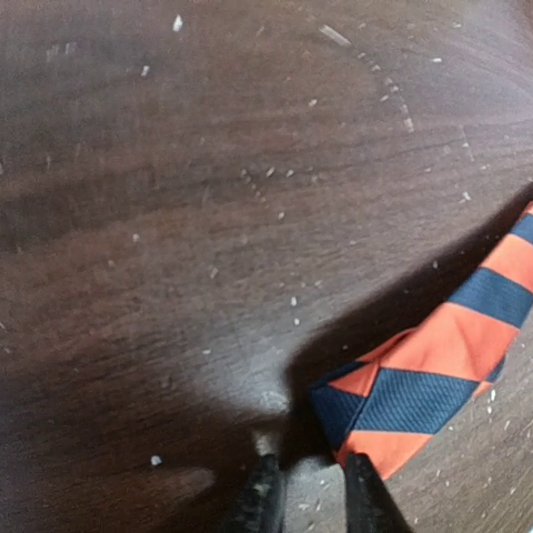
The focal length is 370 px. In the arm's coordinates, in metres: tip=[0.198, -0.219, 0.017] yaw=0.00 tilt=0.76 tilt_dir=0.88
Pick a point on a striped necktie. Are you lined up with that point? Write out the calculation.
Striped necktie: at (383, 404)
Where the gripper would land if lowered straight down: (297, 457)
Error right in the picture ≈ 0.020 m
Error up in the picture ≈ 0.017 m
Picture right, in the arm's axes = (cos(yaw), sin(yaw)) = (cos(0.00), sin(0.00)) = (1.000, 0.000)
Picture up, in the arm's axes = (-sin(yaw), cos(yaw)) = (0.000, 1.000)
Move = error right × picture right + error up × picture up = 0.020 × (1.000, 0.000) + 0.017 × (0.000, 1.000) = (0.020, 0.017) m
New position = tip + move = (0.198, -0.219) + (0.020, 0.017) = (0.218, -0.202) m
Length of the move = √(0.020² + 0.017²) = 0.026 m
Lined up (within 0.02 m)? 0.026 ≥ 0.02, so no
